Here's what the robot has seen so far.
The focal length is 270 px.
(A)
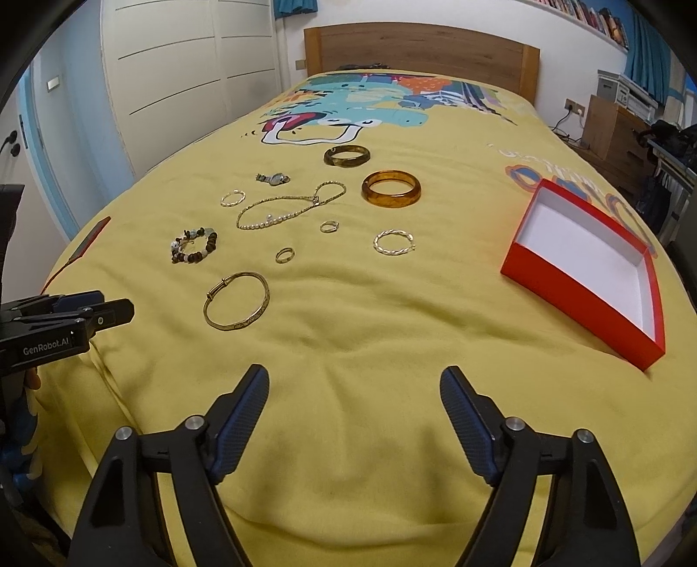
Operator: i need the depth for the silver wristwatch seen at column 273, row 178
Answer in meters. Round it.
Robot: 0.38 m
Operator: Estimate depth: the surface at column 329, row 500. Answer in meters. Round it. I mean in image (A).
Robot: 0.12 m
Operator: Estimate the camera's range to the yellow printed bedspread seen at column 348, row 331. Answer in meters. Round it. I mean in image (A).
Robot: 0.20 m
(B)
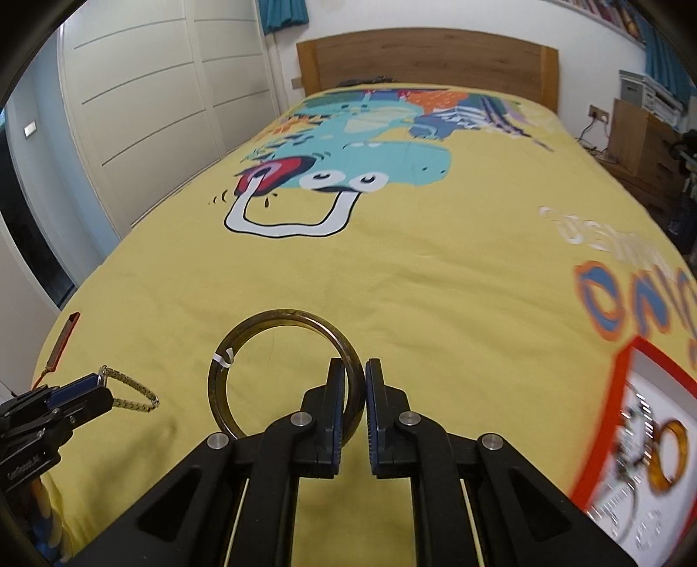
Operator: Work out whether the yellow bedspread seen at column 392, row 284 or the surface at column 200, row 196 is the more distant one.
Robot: the surface at column 200, row 196
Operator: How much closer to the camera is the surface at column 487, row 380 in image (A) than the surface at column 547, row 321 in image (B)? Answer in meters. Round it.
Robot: 0.04 m
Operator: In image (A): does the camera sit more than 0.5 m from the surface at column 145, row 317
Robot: no
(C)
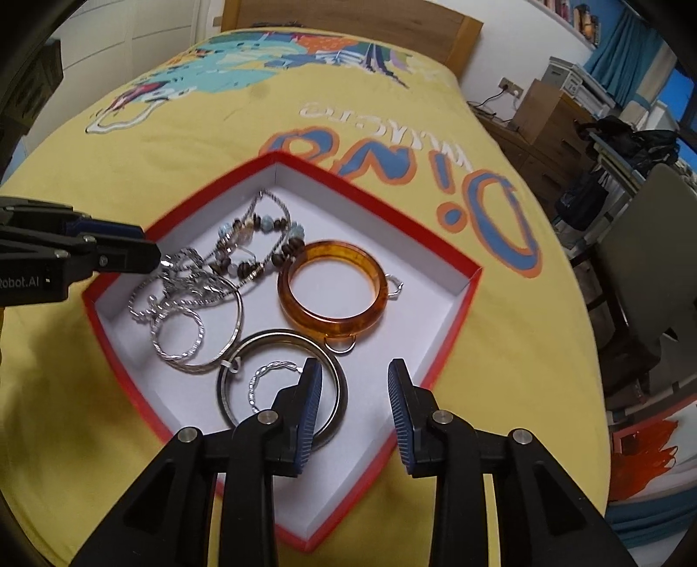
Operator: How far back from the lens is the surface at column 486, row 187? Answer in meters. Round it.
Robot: 0.33 m
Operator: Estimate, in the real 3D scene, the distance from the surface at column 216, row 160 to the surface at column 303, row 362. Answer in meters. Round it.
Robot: 0.23 m
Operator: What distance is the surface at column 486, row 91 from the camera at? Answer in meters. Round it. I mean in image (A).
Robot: 0.95 m
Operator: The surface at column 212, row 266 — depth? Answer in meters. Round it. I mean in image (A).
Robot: 0.26 m
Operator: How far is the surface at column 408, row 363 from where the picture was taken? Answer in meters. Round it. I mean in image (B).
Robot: 0.20 m
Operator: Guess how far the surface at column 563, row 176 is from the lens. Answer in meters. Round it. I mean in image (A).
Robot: 0.38 m
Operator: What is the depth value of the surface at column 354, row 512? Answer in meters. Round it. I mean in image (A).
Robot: 0.11 m
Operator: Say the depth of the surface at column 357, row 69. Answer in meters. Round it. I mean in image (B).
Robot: 1.18 m
